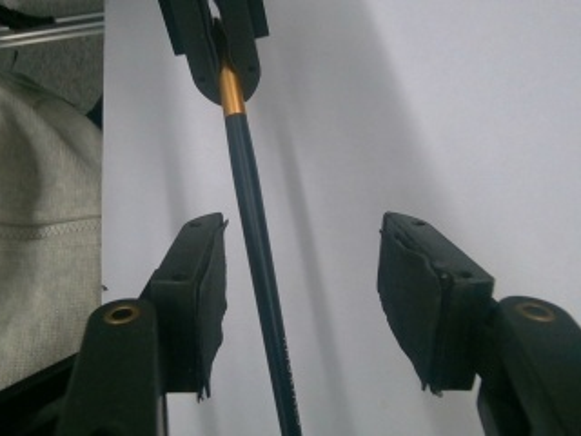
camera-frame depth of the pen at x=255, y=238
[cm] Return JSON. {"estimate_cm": 10.3}
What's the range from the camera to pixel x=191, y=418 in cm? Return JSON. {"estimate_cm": 16.3}
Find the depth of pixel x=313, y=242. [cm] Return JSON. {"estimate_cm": 19.4}
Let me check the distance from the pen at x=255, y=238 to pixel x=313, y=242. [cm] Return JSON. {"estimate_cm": 9.3}
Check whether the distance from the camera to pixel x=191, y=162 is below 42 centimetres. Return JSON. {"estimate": true}
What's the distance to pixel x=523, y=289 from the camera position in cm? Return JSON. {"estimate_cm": 18.6}
